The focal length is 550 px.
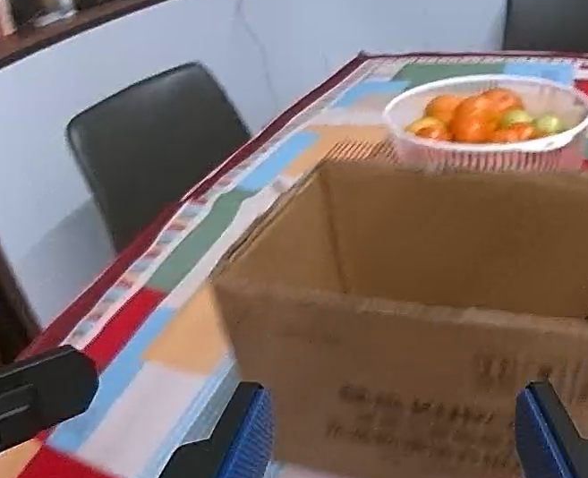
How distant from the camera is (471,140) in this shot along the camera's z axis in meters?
0.564

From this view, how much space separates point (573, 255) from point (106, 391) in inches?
15.03

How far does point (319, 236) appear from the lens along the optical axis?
383 millimetres

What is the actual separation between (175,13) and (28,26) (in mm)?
408

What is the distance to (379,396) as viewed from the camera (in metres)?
0.259

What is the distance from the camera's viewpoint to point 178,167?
101.0 cm

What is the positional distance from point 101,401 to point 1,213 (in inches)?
28.89

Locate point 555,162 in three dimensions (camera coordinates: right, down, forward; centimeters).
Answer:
(27.5, -8.3, 53.6)

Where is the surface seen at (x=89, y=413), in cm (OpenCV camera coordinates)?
(-17.5, 14.2, 42.3)

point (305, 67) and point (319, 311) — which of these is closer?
point (319, 311)

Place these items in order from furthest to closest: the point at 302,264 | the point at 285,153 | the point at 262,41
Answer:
the point at 262,41 > the point at 285,153 > the point at 302,264

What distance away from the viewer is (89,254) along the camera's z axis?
121.8 cm

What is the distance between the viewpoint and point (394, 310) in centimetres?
22.4

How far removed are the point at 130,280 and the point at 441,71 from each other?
0.753 meters

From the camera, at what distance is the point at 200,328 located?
0.491 m

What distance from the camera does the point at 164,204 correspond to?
0.986 m

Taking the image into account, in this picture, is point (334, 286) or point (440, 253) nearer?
point (440, 253)

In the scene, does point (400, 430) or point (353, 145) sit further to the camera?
point (353, 145)

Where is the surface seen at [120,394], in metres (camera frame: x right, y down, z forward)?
(-0.149, 0.128, 0.437)

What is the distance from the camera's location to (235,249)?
0.973 feet

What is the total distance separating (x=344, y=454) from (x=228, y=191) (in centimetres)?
45.3

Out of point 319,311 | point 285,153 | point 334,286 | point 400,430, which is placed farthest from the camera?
point 285,153

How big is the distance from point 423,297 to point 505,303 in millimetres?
61
